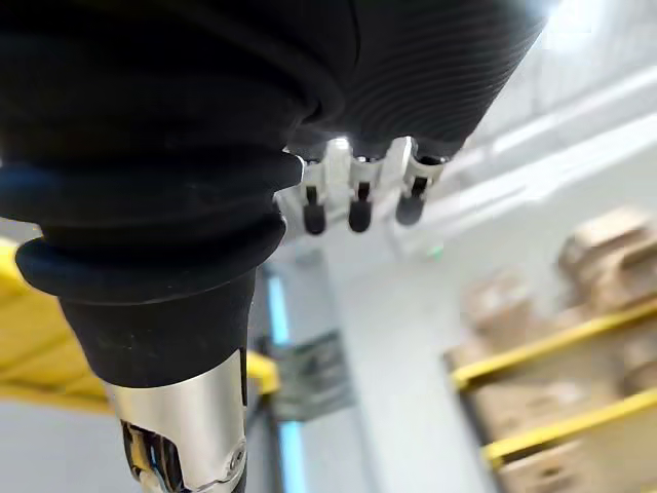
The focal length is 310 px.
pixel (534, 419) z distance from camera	955 mm
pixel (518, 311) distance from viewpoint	1022 mm
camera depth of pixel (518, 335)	1058 mm
